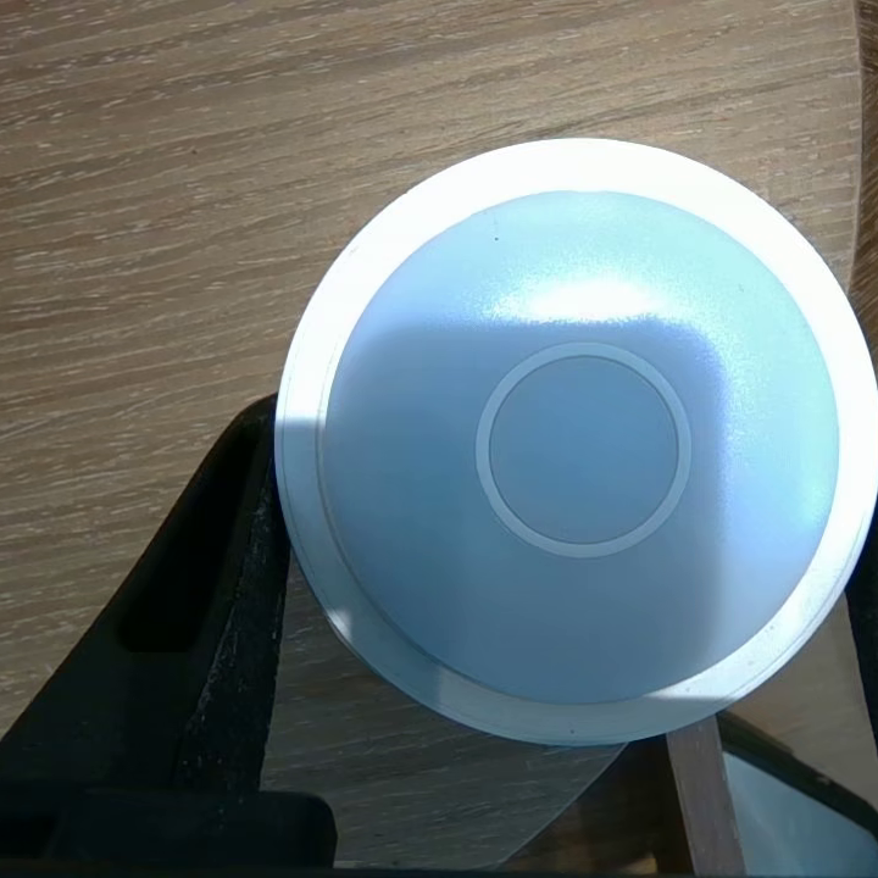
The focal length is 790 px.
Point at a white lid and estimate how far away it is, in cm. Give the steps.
Position in the image: (578, 398)
Endpoints: (578, 139), (578, 743)
Apparent span = 743 − 139 = 604 px
Real span ≈ 6.7 cm
Distance = focal length × real span / apparent span = 790 × 6.7 / 604 = 8.8 cm
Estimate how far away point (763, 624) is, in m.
0.09
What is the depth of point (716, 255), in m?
0.09
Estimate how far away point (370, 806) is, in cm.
15.1
